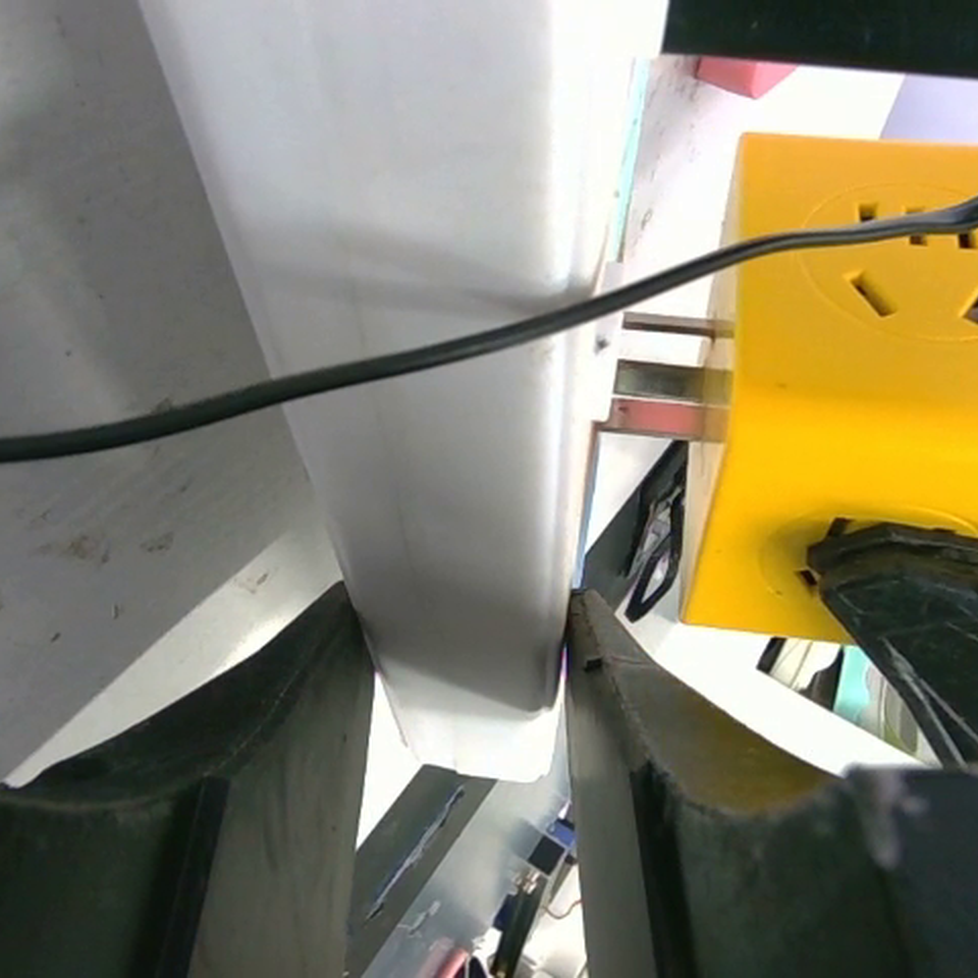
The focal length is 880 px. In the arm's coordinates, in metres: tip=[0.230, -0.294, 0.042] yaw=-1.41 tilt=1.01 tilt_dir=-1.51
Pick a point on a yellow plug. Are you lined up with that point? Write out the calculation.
Yellow plug: at (944, 388)
Spot straight below the gripper: (306, 507)
Gap right in the picture ~ 0.030 m
Gap up in the picture ~ 0.054 m
Picture right, in the arm's axes = (cos(yaw), sin(yaw)) = (cos(-1.41), sin(-1.41)) = (0.160, -0.987)
Picture up, in the arm's axes = (-sin(yaw), cos(yaw)) = (0.987, 0.160)
Move = gap right * picture right + gap up * picture up = 0.030 * (0.160, -0.987) + 0.054 * (0.987, 0.160) = (0.058, -0.021) m
New position = tip + move = (0.230, -0.294) + (0.058, -0.021) = (0.288, -0.315) m
Distance to move = sqrt(0.058**2 + (-0.021)**2) = 0.062 m
Lined up (within 0.02 m)? 0.062 >= 0.02, so no
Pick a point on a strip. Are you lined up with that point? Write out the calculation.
Strip: at (424, 306)
Spot straight below the gripper: (306, 507)
Gap right in the picture ~ -0.017 m, ignoring height (the point only appears right of the landing spot because of the viewpoint)
Gap up in the picture ~ 0.084 m
Picture right, in the arm's axes = (cos(yaw), sin(yaw)) = (cos(-1.41), sin(-1.41)) = (0.160, -0.987)
Picture up, in the arm's axes = (-sin(yaw), cos(yaw)) = (0.987, 0.160)
Move = gap right * picture right + gap up * picture up = -0.017 * (0.160, -0.987) + 0.084 * (0.987, 0.160) = (0.080, 0.030) m
New position = tip + move = (0.230, -0.294) + (0.080, 0.030) = (0.310, -0.264) m
Distance to move = sqrt(0.080**2 + 0.030**2) = 0.085 m
Lined up (within 0.02 m)? 0.085 >= 0.02, so no
